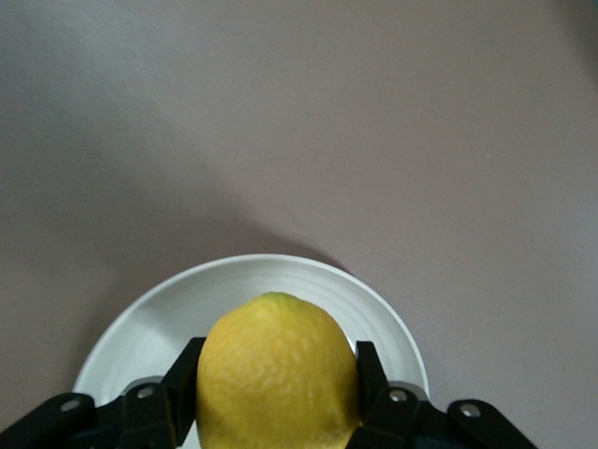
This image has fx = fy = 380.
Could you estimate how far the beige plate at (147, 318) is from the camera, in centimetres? about 19.9 cm
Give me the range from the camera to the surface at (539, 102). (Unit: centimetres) about 25.1 cm
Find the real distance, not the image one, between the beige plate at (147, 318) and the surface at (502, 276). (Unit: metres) about 0.226 m
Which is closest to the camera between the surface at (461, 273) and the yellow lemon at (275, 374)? the yellow lemon at (275, 374)
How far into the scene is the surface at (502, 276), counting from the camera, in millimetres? about 254 mm
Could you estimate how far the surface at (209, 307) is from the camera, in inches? about 8.3 in
